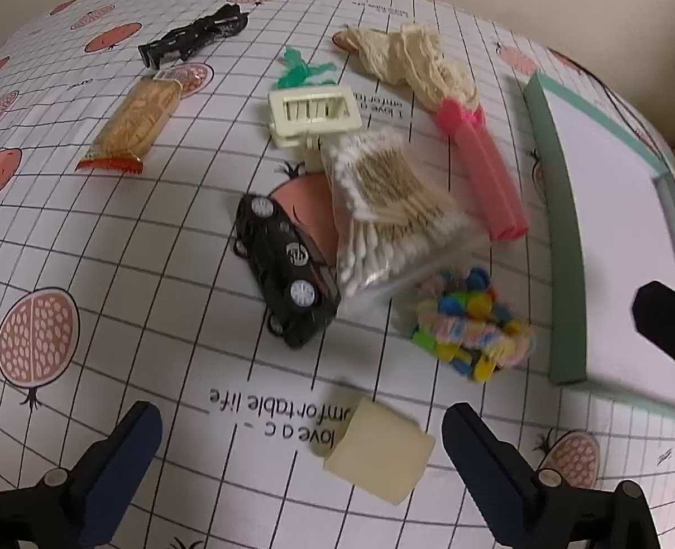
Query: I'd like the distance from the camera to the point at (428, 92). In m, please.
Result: ~0.222 meters
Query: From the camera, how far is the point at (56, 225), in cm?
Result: ~14.5 centimeters
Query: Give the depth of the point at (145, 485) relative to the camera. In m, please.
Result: ~0.109 meters
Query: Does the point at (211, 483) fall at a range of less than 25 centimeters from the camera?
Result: yes
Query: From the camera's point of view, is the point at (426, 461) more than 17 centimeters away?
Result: no
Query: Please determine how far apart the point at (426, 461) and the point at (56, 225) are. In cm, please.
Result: ~22.9 centimeters
